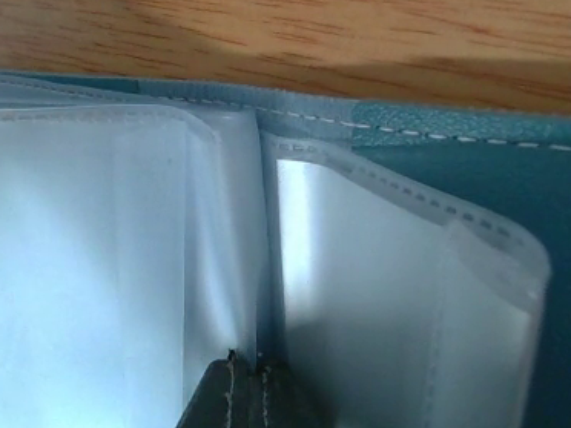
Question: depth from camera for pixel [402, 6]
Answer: 2.9 inches

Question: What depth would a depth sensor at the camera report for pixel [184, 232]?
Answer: 3.4 inches

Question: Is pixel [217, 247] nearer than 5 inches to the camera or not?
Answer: yep

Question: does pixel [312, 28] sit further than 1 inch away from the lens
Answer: yep

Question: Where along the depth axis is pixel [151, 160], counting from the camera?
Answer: 3.3 inches

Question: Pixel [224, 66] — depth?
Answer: 3.5 inches

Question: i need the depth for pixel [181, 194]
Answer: 3.4 inches

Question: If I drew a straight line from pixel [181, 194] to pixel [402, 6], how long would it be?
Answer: 1.5 inches

